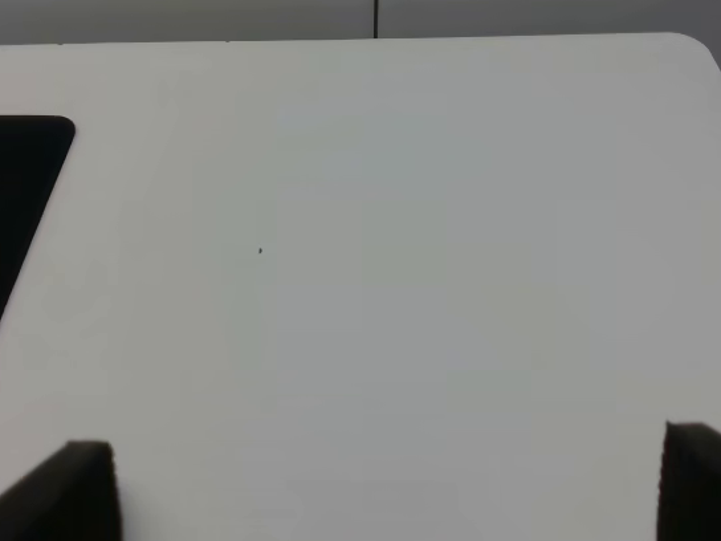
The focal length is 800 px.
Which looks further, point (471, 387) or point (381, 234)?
point (381, 234)

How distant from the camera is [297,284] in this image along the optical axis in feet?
1.60

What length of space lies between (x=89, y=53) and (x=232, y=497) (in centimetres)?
41.3

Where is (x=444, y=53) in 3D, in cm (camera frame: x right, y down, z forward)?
(6.7, -17.4, 64.2)

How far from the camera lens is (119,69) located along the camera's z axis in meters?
0.64

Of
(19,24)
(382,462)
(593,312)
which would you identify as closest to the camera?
(382,462)

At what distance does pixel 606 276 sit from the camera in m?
0.48

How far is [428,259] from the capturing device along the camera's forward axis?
1.632ft

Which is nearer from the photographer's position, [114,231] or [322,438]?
[322,438]

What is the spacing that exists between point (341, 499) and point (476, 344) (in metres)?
0.12

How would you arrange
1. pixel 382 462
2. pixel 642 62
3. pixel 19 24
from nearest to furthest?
pixel 382 462
pixel 642 62
pixel 19 24

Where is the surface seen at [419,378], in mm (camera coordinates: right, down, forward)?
(33, 60, 440)

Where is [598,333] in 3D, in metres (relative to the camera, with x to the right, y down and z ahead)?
(0.136, 0.036, 0.457)

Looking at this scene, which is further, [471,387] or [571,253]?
[571,253]

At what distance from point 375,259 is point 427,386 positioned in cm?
9.7

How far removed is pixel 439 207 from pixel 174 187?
0.18 metres

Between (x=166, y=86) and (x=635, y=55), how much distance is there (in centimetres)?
36.8

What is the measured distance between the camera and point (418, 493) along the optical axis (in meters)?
0.40

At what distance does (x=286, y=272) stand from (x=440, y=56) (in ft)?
0.82

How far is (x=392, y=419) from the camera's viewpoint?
424 mm

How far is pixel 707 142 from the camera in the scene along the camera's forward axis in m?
0.56

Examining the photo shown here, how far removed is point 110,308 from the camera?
1.570ft

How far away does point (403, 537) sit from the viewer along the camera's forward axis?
382 millimetres
